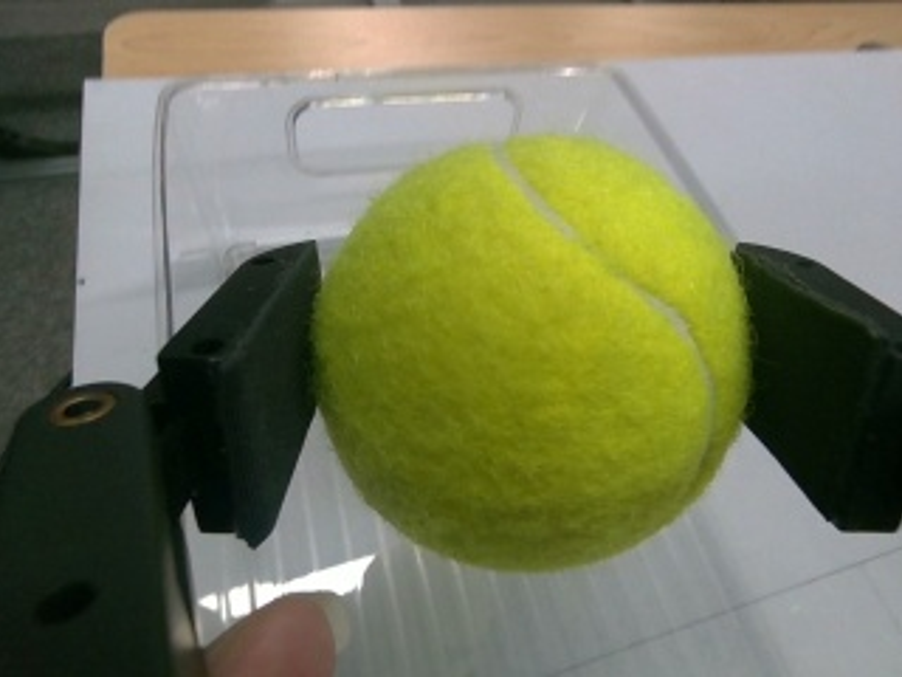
Width across the tennis ball, please.
A: 0.057 meters
B: 0.095 meters
A
The tennis ball — depth?
A: 0.043 meters
B: 0.029 meters
C: 0.064 meters
C
